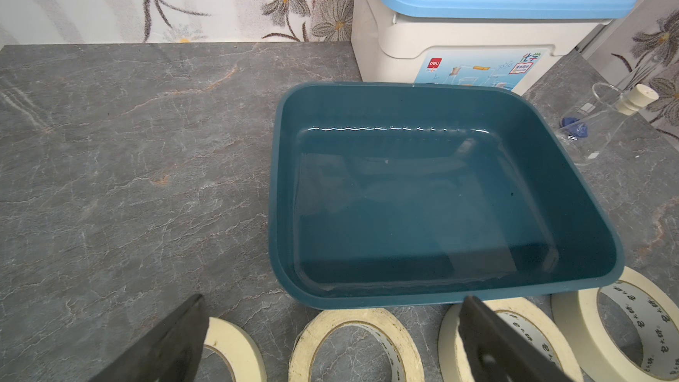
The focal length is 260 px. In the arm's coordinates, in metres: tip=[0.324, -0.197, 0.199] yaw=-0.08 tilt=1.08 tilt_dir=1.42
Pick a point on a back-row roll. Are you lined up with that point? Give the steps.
Back-row roll: pixel (306, 344)
Going straight down, the gripper lands at: (307, 335)
Gap right in the picture ≈ -0.001 m
Gap up in the picture ≈ -0.006 m
Picture right, in the arm's axes = (cos(yaw), sin(yaw)) = (cos(-0.08), sin(-0.08)) = (0.997, -0.080)
Picture up, in the arm's axes = (-sin(yaw), cos(yaw)) = (0.080, 0.997)
Move = gap right × picture right + gap up × picture up = -0.001 × (0.997, -0.080) + (-0.006) × (0.080, 0.997) = (-0.001, -0.006) m
New position = tip + move = (0.324, -0.197) + (-0.001, -0.006) = (0.323, -0.203) m
Length of the move = √((-0.001)² + (-0.006)²) = 0.006 m
Lined up (within 0.02 m)? 0.006 < 0.02, so yes
